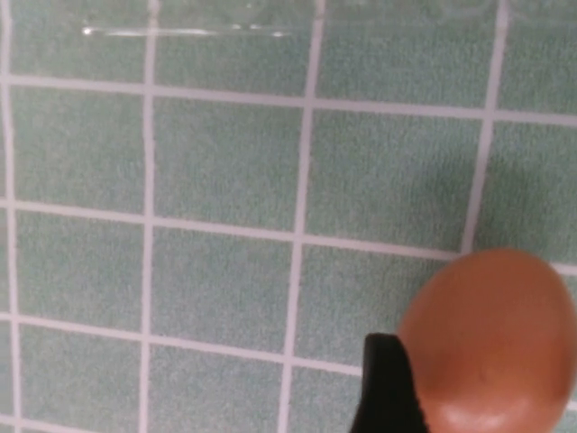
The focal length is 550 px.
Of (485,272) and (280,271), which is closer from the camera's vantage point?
(485,272)

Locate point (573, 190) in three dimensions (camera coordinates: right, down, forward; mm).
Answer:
(77, -10, 148)

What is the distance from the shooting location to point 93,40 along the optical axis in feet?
0.55

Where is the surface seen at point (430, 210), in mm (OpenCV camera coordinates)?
(41, -5, 157)

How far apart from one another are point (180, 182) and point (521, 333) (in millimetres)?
105

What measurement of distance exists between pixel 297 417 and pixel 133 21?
13.3 centimetres

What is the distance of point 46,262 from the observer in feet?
0.61

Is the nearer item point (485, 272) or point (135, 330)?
point (485, 272)

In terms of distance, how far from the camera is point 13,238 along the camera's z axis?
0.19 m

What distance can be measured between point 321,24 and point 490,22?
4.4cm

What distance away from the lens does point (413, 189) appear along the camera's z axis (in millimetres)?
157

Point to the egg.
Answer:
(491, 335)

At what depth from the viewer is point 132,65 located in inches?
6.52

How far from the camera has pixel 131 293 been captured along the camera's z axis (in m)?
0.18

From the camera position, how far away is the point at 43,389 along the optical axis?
198 millimetres

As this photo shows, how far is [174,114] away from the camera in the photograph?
0.17 m

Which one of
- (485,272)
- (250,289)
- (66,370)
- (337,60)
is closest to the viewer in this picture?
(485,272)

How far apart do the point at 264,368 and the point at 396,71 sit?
10.0cm
